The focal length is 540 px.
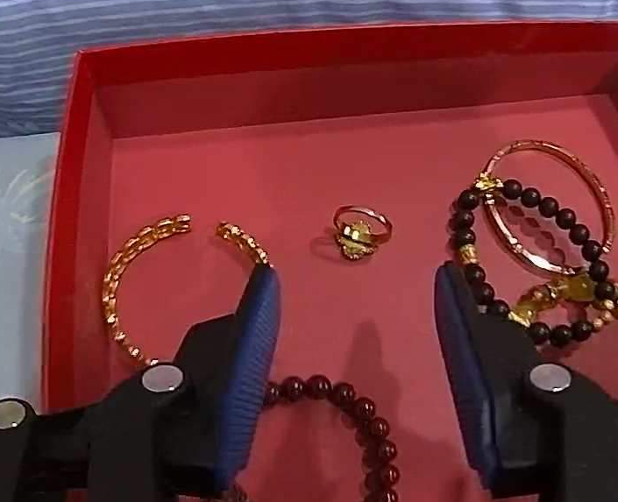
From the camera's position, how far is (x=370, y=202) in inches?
7.77

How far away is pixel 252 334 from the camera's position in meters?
0.101

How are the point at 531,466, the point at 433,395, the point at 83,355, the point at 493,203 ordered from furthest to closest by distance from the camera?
the point at 493,203 → the point at 433,395 → the point at 83,355 → the point at 531,466

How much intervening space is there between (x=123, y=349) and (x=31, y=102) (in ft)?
0.444

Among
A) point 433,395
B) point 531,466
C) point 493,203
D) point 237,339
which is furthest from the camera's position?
point 493,203

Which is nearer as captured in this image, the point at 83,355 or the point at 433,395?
the point at 83,355

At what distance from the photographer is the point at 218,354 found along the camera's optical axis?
0.095 m

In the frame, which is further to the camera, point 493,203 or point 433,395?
point 493,203

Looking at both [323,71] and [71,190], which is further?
[323,71]

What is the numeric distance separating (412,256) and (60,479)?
0.467 ft

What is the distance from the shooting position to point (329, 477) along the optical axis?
0.513 ft

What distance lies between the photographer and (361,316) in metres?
0.179

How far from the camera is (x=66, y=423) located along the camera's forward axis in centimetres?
8.0

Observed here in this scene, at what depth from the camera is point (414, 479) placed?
15.7cm

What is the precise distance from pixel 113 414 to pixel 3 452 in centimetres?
1.9

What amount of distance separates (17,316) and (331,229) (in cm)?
11.9

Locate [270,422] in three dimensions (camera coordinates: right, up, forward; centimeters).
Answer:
(-1.2, -5.4, 16.3)

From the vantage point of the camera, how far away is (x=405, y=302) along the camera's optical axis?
18.2 centimetres

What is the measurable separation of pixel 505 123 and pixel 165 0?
156 mm

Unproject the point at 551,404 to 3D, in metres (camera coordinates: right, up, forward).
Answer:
(0.036, -0.025, 0.075)

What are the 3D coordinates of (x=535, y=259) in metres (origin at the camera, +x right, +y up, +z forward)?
(0.083, -0.006, 0.187)

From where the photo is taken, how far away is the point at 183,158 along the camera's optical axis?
0.200 m
